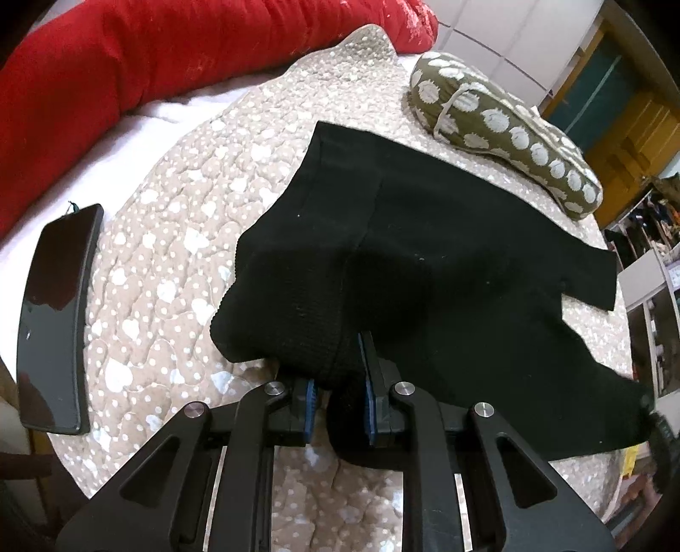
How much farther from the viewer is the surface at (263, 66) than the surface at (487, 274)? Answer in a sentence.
The depth of the surface at (263, 66) minus the depth of the surface at (487, 274) comes out to 88 mm.

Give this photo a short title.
Gripper Handling Dark Clothing on a Bed

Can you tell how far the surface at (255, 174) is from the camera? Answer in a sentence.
The distance between the lens and the surface at (255, 174) is 188 mm.

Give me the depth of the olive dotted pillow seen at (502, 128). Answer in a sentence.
Measured from the camera, the olive dotted pillow seen at (502, 128) is 254 mm away.

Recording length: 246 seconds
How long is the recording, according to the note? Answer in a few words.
246 seconds

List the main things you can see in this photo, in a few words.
Black garment, phone, pillow, red bolster, quilted cover, gripper

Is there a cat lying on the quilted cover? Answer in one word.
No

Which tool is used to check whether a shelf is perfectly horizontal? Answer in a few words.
A spirit level

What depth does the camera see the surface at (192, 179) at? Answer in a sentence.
The photo places the surface at (192, 179) at a depth of 169 mm.

